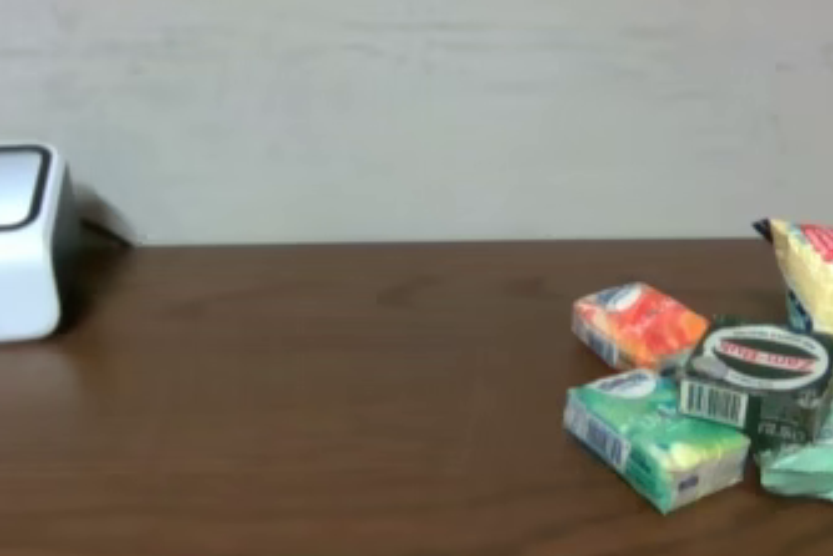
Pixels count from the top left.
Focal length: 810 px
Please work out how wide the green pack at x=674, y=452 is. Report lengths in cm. about 4.1cm
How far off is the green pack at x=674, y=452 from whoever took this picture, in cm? about 35.7cm
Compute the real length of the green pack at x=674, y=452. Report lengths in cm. about 7.6cm
